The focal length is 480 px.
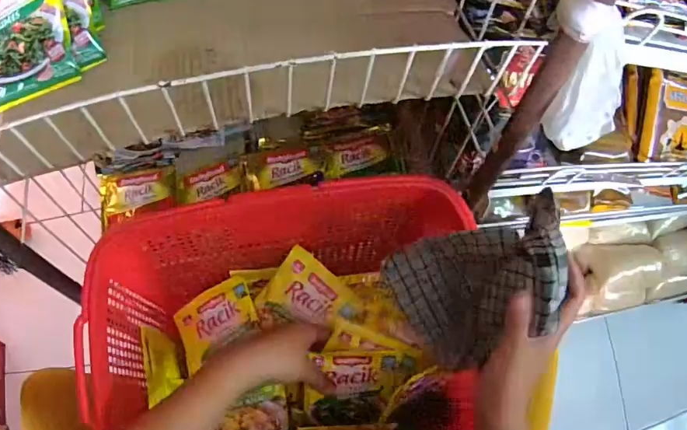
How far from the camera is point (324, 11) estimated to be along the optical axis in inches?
15.48

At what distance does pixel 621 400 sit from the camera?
40.43 inches

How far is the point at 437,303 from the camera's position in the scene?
429 mm

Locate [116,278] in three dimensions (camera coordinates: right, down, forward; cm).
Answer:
(-24.0, 6.3, 46.6)

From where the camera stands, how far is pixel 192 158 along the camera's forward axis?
2.172ft

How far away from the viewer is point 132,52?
0.363 m

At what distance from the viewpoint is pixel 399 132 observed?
0.651m

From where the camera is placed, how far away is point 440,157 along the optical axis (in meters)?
0.634

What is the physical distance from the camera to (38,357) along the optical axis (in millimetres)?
996

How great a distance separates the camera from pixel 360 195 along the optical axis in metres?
0.515

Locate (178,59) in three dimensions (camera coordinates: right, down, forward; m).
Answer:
(-0.131, -0.131, 0.360)

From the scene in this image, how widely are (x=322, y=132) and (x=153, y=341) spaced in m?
0.368

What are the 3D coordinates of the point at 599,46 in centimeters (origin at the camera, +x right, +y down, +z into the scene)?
(17.3, -11.9, 27.7)
